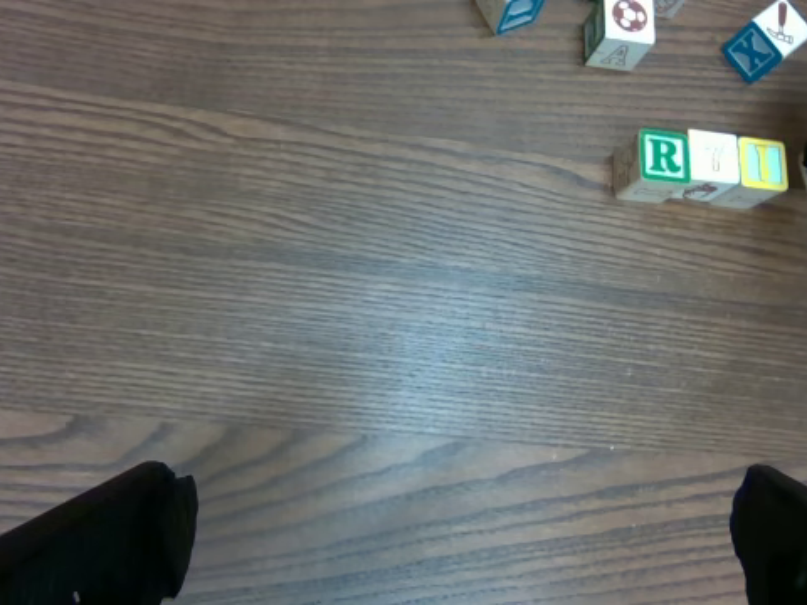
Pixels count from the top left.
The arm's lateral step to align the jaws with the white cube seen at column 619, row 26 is 0.099 m right.
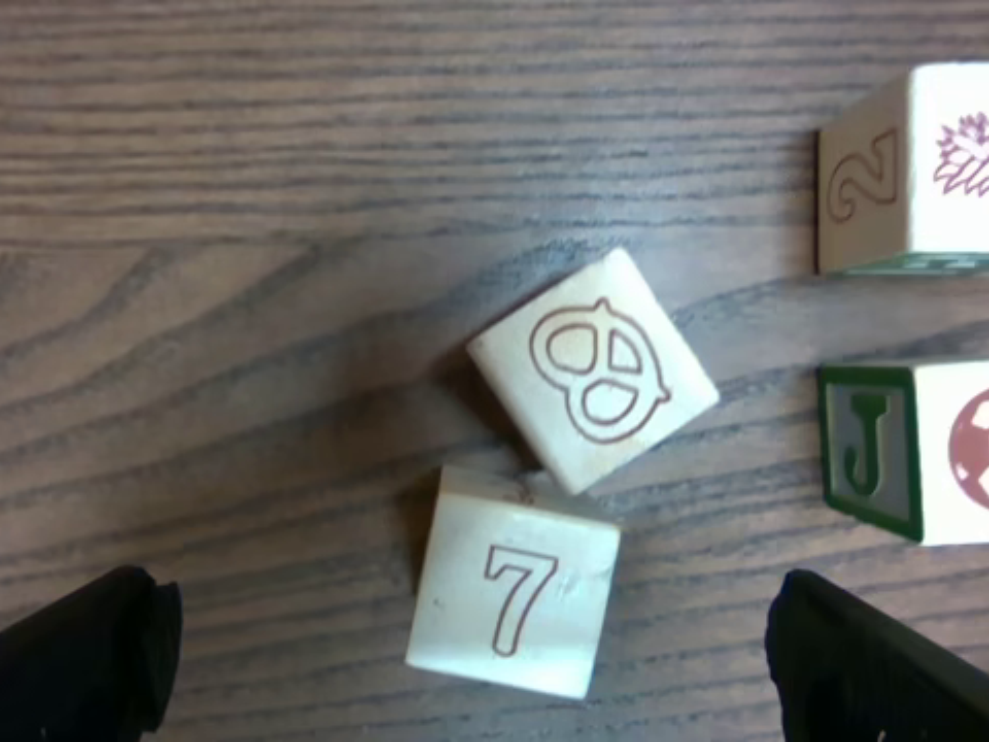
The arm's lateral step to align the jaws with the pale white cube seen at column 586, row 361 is 0.023 m right.
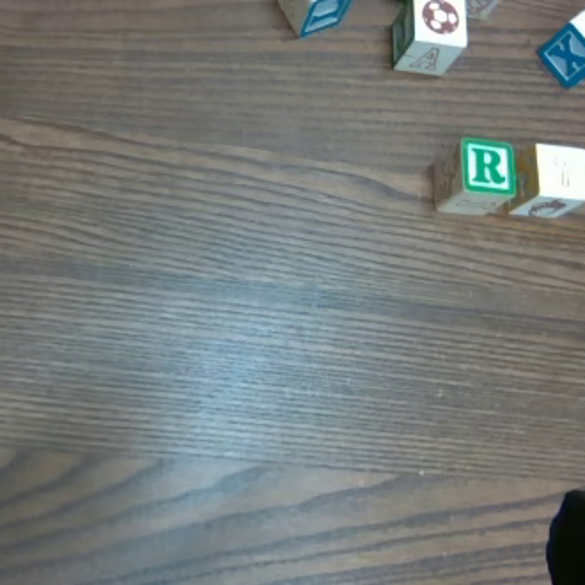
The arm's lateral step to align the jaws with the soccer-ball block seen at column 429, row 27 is 0.099 m right.
